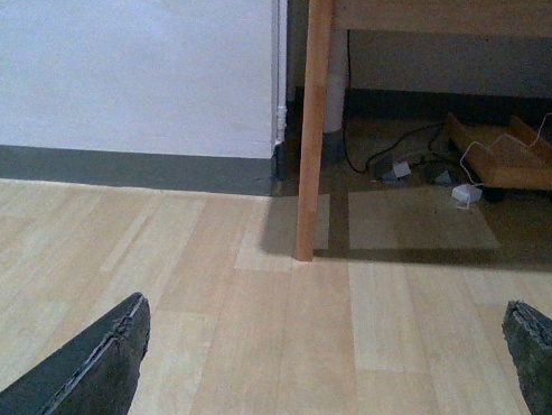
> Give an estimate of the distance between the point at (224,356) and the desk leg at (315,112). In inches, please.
18.0 inches
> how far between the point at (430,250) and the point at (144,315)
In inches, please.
39.0 inches
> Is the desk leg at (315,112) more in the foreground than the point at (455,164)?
yes
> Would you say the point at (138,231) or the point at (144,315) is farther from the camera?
the point at (138,231)
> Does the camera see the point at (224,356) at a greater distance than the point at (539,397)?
yes
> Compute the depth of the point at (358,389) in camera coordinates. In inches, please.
26.8 inches
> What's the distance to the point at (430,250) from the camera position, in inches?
39.7 inches
